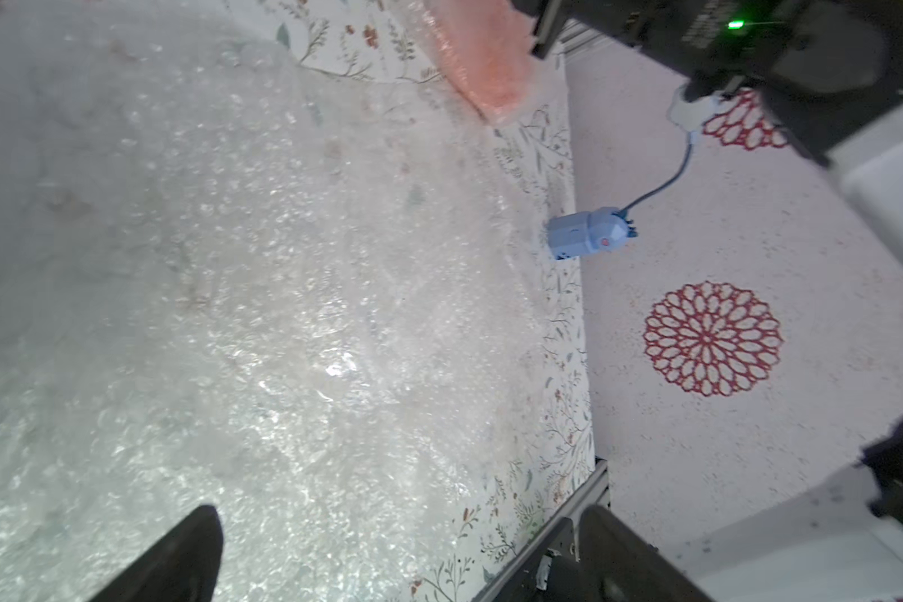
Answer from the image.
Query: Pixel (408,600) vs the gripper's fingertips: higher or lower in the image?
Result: lower
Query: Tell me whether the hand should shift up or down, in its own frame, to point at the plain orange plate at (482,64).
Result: up
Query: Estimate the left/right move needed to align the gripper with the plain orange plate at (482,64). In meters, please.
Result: right 0.075 m
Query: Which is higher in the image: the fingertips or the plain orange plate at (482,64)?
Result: the plain orange plate at (482,64)
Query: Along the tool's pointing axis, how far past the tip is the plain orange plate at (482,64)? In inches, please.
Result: roughly 15.0 in
